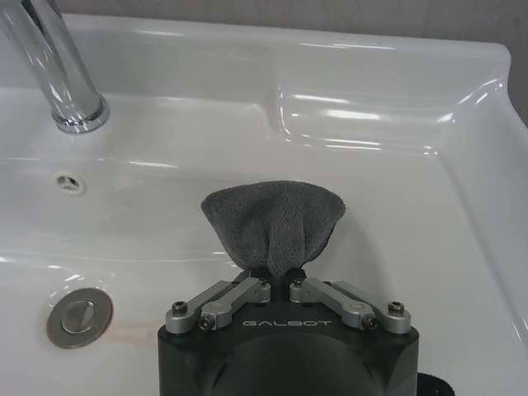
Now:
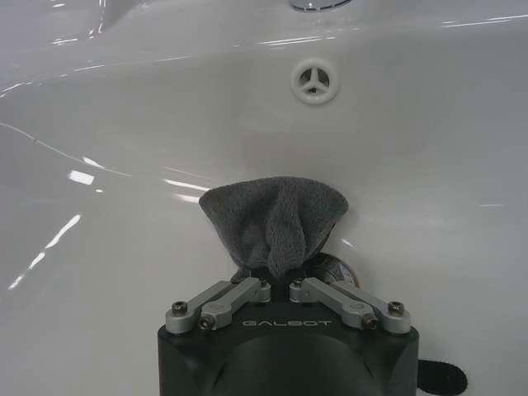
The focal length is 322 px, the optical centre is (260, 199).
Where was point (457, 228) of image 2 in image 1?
[163, 273]
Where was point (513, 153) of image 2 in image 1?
[184, 233]
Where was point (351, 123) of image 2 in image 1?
[93, 212]
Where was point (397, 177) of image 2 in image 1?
[127, 244]
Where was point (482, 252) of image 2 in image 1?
[175, 287]
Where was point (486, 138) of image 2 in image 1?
[169, 224]
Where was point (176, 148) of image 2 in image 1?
out of view
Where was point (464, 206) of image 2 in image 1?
[167, 260]
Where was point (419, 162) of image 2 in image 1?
[139, 236]
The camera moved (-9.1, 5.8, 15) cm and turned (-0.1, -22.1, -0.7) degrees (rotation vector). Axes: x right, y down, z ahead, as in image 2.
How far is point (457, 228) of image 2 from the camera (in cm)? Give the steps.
Match in image 1: (163, 273)
Lens distortion: small
Without the rotation = (163, 273) rotated by (0.1, 22.1, 0.7) degrees = (289, 269)
Shift in x = 289 - 457 = -168 px
Pixels from centre = 289 - 260 = 29 px
Depth = (focal length * move right - pixels from centre * move ahead) / shift = (322 * (-9.1) - 29 * 15) / (-168) = (-2930.2 - 435) / (-168) = -3365.2 / (-168) = 20.0 cm
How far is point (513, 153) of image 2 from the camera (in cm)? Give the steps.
Match in image 1: (184, 233)
Lens distortion: small
Without the rotation = (184, 233) rotated by (0.1, 22.1, 0.7) degrees = (310, 232)
Shift in x = 310 - 513 = -203 px
Pixels from centre = 310 - 260 = 50 px
Depth = (focal length * move right - pixels from centre * move ahead) / shift = (322 * (-9.1) - 50 * 15) / (-203) = (-2930.2 - 750) / (-203) = -3680.2 / (-203) = 18.1 cm
